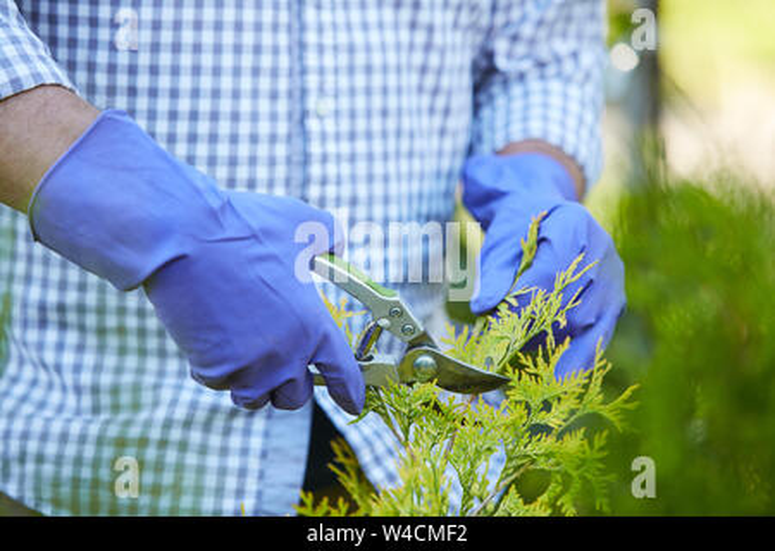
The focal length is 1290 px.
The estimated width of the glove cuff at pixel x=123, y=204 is 119 mm.
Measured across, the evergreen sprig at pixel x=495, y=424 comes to 186 mm.
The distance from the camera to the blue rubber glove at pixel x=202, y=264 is 820 mm.
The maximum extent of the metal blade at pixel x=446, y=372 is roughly 70 mm.
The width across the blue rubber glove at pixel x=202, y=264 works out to 101 mm.
